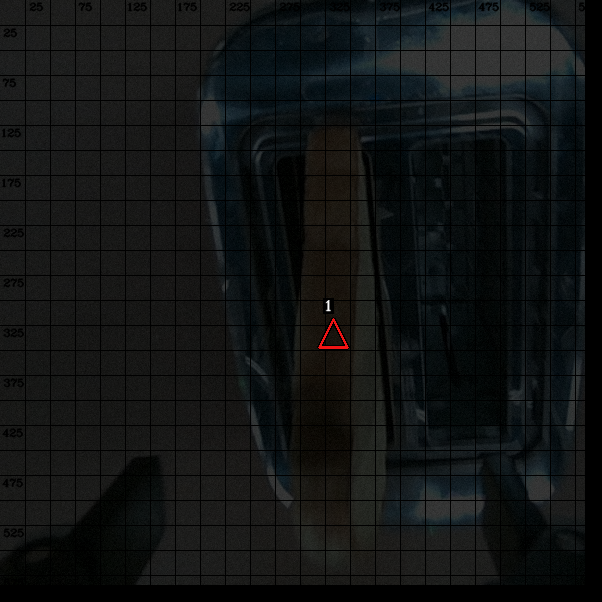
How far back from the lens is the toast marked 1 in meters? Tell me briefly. Close to 0.178 m.
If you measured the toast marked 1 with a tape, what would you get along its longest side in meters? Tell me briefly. close to 0.147 m
